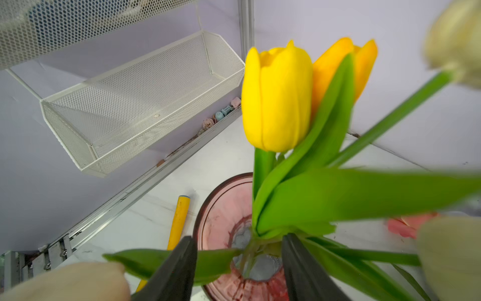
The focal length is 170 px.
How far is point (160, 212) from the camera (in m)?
0.374
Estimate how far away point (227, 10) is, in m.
0.444
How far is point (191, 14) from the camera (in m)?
0.372
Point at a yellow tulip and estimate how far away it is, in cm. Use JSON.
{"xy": [278, 77], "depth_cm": 6.4}
